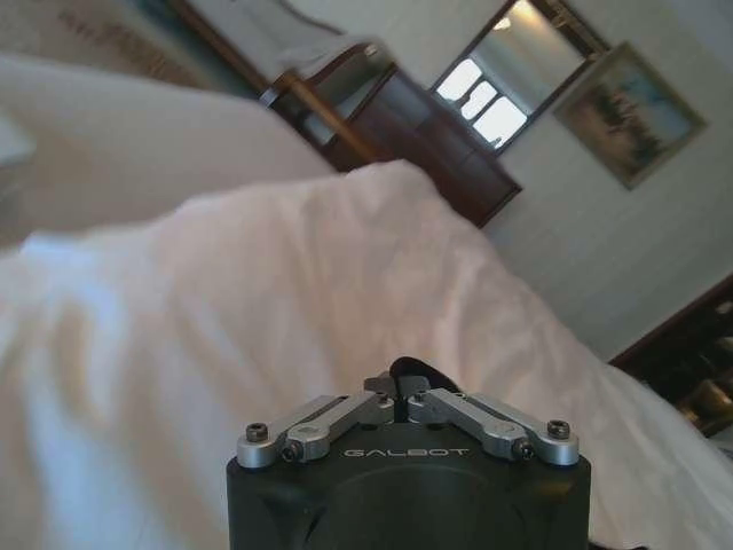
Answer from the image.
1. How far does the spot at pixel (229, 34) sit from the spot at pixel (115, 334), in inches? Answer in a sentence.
In the real scene, the spot at pixel (115, 334) and the spot at pixel (229, 34) are separated by 114.6 inches, point to point.
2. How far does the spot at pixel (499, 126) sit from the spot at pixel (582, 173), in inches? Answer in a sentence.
In the real scene, the spot at pixel (582, 173) and the spot at pixel (499, 126) are separated by 26.0 inches, point to point.
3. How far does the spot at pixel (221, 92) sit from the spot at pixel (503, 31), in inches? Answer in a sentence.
In the real scene, the spot at pixel (503, 31) and the spot at pixel (221, 92) are separated by 72.5 inches, point to point.
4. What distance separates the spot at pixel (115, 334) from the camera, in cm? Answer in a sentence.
The range from the camera to the spot at pixel (115, 334) is 18.6 centimeters.
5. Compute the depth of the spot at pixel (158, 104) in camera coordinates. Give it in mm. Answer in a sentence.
The depth of the spot at pixel (158, 104) is 877 millimeters.
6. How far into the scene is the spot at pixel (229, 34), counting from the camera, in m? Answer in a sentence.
Seen from the camera, the spot at pixel (229, 34) lies at a depth of 2.611 meters.
